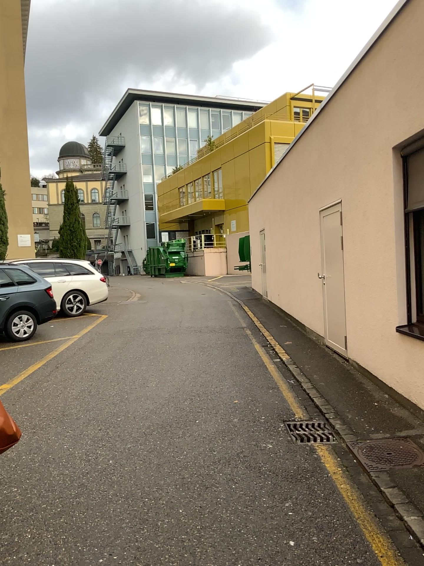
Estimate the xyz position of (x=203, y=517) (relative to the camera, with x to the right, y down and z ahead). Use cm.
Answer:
(-5, 144, 281)

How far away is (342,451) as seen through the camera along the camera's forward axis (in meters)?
3.65

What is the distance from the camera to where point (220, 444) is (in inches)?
151

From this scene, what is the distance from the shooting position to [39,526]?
2.74m

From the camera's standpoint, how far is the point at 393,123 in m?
4.35

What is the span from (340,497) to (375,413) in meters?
1.50

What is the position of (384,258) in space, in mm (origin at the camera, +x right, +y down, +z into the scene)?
(1705, -178, 4621)

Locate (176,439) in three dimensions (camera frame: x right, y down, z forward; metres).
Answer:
(-0.29, 1.36, 3.93)

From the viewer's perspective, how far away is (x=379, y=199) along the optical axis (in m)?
4.65

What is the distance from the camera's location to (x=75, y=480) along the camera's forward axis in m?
3.27

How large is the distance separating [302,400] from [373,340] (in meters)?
0.99

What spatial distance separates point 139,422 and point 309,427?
154 cm

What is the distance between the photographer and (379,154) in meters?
4.64

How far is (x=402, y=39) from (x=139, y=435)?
161 inches

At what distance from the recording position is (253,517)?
2.80m

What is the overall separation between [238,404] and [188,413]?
0.55 meters

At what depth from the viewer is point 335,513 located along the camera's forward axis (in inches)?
112
